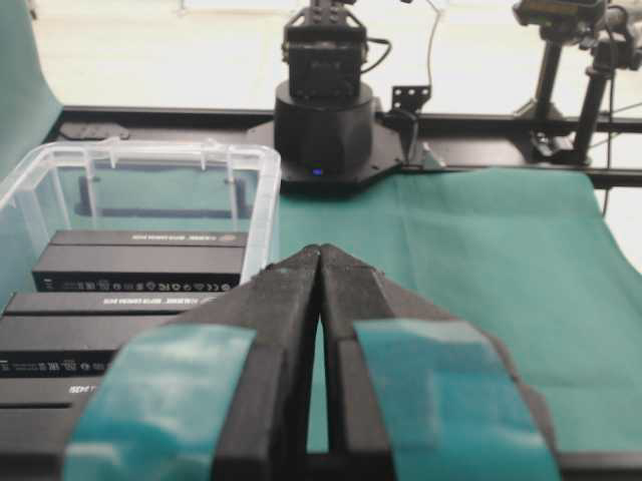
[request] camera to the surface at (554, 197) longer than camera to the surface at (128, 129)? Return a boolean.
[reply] False
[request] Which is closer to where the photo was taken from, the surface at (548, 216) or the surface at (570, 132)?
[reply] The surface at (548, 216), by the look of it.
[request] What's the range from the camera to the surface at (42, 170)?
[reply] Around 46.2 centimeters.
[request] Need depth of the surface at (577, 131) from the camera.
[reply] Estimated at 83.2 centimeters.
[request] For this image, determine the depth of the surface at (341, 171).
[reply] 74.8 centimeters or so.
